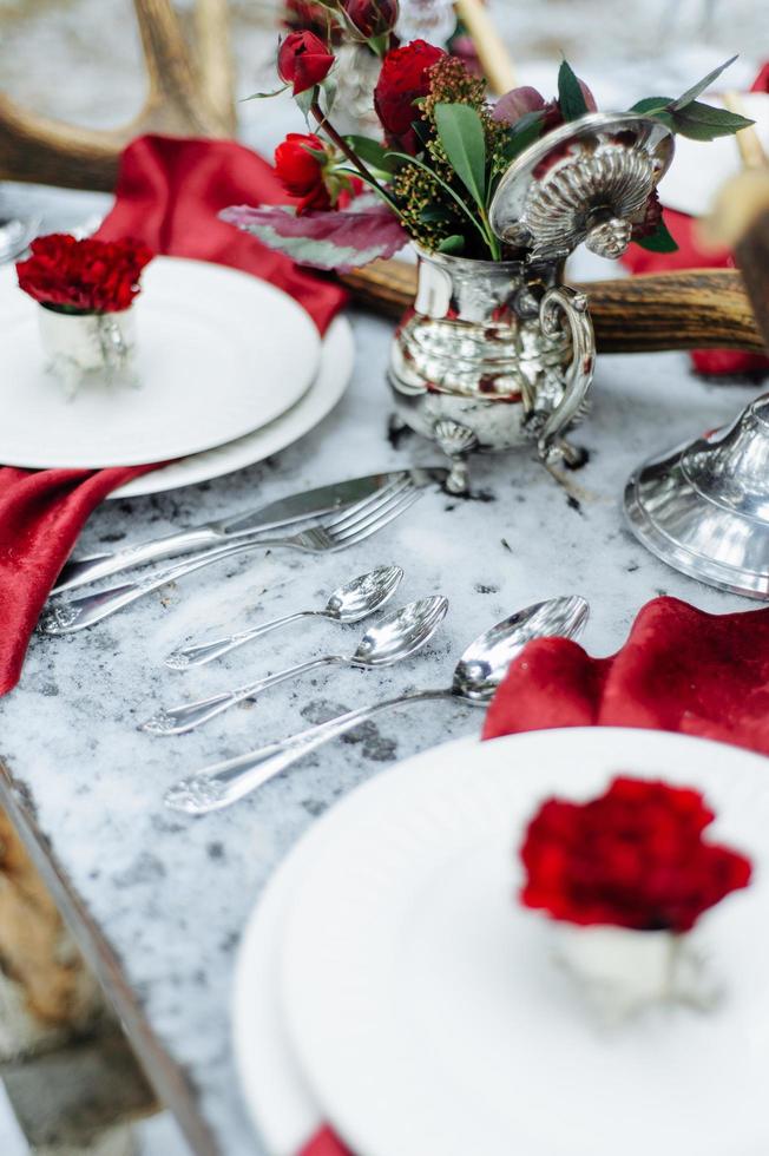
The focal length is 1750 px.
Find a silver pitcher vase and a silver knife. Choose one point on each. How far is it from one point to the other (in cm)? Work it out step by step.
Silver pitcher vase: at (492, 359), depth ≈ 85.1 cm
Silver knife: at (238, 526), depth ≈ 85.6 cm
Gap in the image plane ≈ 14.8 cm
Depth gap = 85.6 - 85.1 = 0.5 cm
Distance = √(gap in the image plane² + depth gap²) = √(14.8² + 0.5²) = 14.8 cm
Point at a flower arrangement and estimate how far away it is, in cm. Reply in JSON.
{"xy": [424, 145], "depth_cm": 81.6}
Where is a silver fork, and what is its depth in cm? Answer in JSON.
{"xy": [303, 540], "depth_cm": 85.3}
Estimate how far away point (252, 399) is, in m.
0.91
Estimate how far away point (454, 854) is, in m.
0.64
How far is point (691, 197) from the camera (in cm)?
107.0
